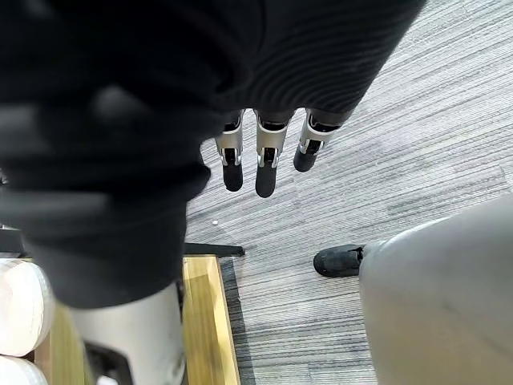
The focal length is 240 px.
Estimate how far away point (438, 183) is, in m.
0.474
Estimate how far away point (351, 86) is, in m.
0.071
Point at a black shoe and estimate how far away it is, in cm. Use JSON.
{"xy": [339, 261], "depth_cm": 50.6}
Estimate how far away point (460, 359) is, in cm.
11.0
